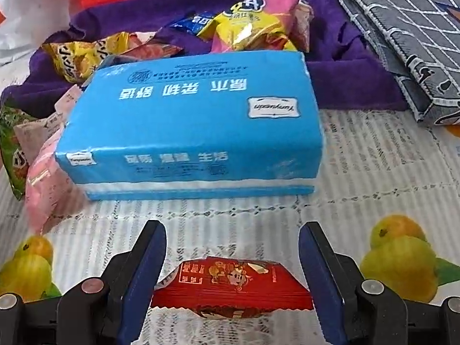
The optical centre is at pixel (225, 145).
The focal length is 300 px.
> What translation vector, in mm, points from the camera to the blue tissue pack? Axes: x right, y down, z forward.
(-4, -13, 155)
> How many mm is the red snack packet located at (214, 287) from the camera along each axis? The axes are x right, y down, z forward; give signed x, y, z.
(-7, 48, 99)
